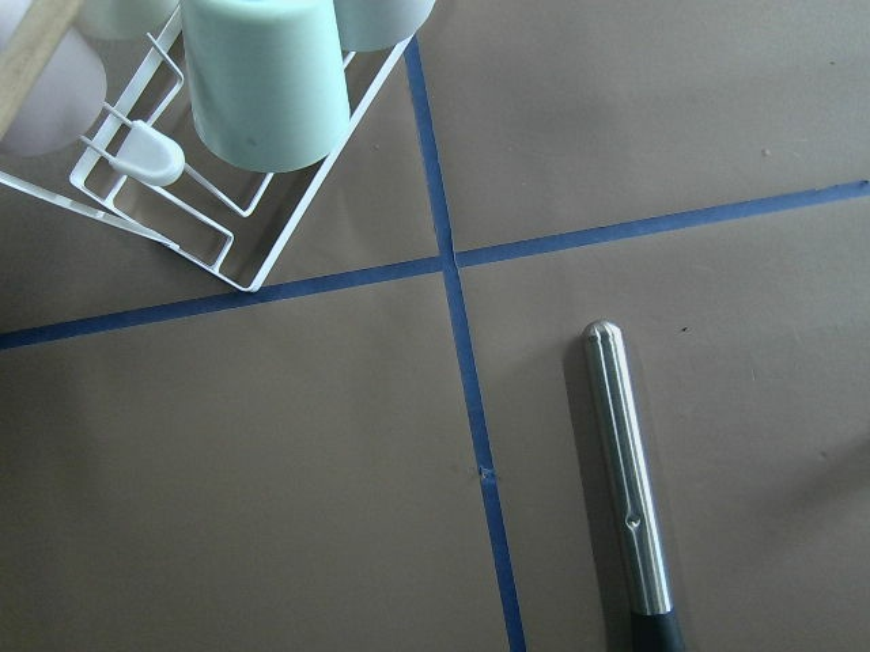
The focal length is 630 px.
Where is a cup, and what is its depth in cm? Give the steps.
Pixel: (269, 105)
Edge pixels: (191, 90), (343, 73)
Size in pixels = sqrt((343 - 191)**2 + (90 - 73)**2) = 153 px
Actual size ~ 6.7 cm
Distance = focal length * actual size / size in pixels = 630 * 6.7 / 153 = 27.6 cm
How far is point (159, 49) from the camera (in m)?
0.37
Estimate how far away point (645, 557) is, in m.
0.37
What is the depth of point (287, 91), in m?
0.27
